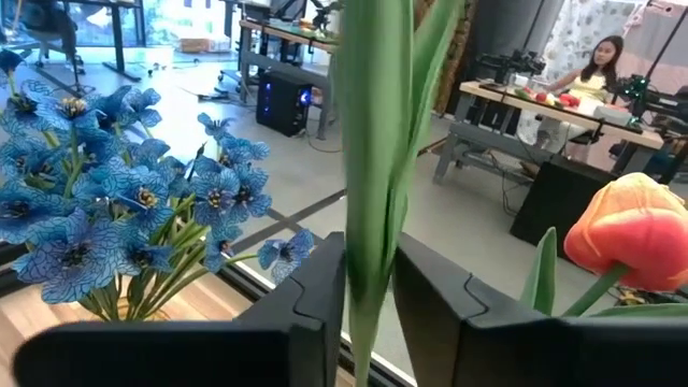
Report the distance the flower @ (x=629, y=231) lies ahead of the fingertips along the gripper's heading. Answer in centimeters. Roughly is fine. 1
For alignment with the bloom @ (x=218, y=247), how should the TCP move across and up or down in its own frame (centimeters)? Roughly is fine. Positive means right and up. (-9, -6)
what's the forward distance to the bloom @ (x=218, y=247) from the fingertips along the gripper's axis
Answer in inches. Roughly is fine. 4
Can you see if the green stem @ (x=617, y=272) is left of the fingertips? No
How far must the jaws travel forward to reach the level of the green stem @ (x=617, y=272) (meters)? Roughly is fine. 0.01
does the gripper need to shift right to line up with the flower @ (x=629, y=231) Yes
